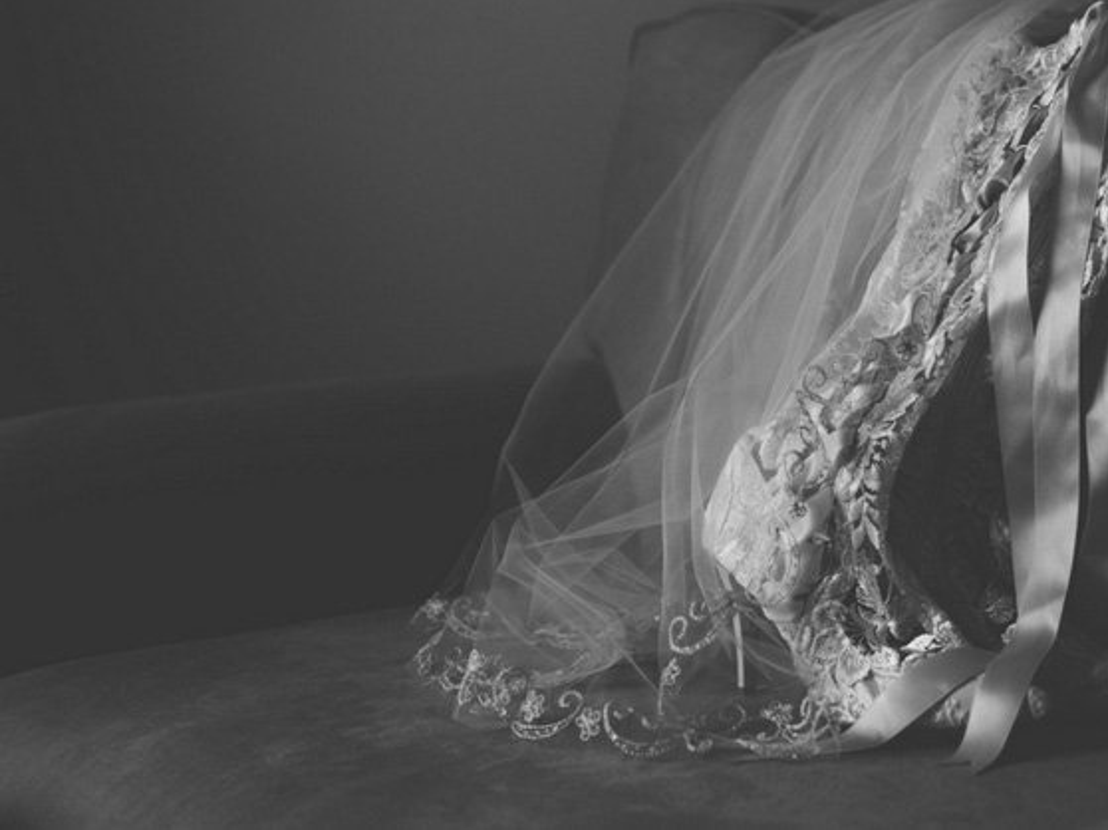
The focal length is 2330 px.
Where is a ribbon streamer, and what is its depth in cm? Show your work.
Position in the image: (1045, 386)
Opposite edges: (985, 767), (1099, 4)
Span in pixels = √((1099 - 985)² + (767 - 4)²) = 771 px
Real span ≈ 45.7 cm
Depth = focal length · real span / span in pixels = 2330 · 45.7 / 771 = 138.1 cm
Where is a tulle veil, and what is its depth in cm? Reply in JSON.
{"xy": [717, 368], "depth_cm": 152.8}
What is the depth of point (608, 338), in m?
1.68
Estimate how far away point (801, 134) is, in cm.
162.7
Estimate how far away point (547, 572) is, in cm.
146.4
